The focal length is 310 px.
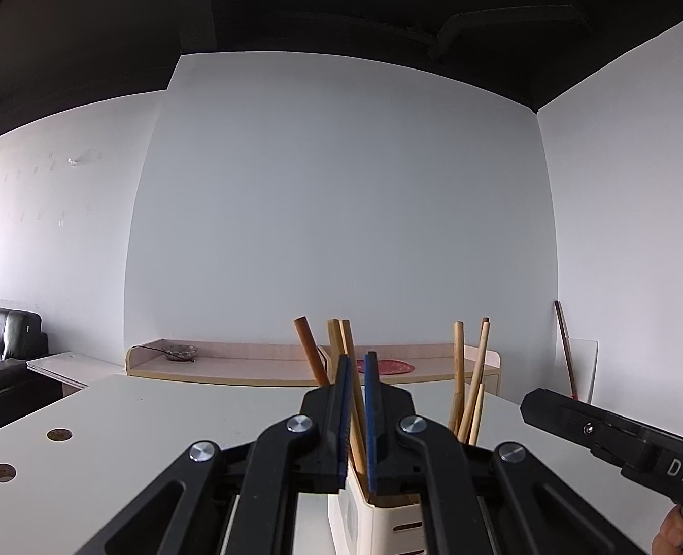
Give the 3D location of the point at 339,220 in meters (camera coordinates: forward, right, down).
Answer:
(1.517, -0.010, -0.278)

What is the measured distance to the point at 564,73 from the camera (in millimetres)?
1453

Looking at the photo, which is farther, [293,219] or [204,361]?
[293,219]

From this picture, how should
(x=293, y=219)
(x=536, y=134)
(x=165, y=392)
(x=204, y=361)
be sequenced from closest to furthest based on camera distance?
1. (x=165, y=392)
2. (x=204, y=361)
3. (x=293, y=219)
4. (x=536, y=134)

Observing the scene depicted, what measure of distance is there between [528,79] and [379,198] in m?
1.825

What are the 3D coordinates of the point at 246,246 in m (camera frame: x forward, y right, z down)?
(1.439, -0.456, -0.150)

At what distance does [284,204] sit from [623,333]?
6.477 ft

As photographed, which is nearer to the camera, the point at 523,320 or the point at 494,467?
the point at 494,467

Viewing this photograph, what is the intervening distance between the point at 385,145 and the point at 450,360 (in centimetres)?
119.1

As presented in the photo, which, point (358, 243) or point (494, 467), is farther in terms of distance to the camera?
point (358, 243)

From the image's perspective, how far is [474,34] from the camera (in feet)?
5.241

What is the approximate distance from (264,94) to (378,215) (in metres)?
0.953

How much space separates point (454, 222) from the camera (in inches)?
63.54

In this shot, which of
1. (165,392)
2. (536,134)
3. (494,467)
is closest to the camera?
(494,467)

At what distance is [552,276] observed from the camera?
1706 millimetres

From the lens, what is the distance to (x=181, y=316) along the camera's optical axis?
4.462 ft

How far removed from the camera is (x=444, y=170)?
1.627m

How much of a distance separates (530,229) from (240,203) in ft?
5.608

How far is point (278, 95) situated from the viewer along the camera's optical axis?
1.508 meters

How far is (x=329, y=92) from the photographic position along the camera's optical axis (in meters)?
1.554

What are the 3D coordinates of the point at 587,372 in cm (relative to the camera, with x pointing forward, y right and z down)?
(138.0, 147.5, 56.3)

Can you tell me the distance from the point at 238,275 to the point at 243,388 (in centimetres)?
69.0

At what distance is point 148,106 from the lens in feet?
5.101
